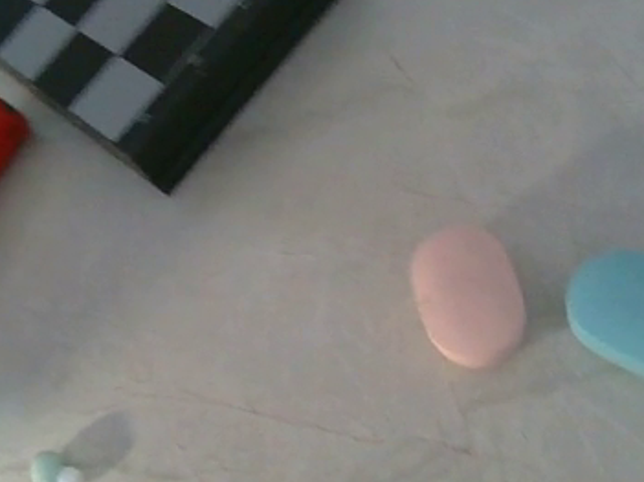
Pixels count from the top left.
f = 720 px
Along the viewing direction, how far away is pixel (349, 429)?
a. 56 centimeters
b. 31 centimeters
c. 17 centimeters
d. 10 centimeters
b.
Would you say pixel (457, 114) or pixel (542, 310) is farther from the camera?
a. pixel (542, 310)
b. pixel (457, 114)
b.
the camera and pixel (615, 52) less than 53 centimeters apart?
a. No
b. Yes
b.
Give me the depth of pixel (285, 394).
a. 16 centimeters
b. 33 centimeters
b.
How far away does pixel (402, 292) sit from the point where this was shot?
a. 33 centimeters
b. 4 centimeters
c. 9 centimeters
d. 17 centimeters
a.
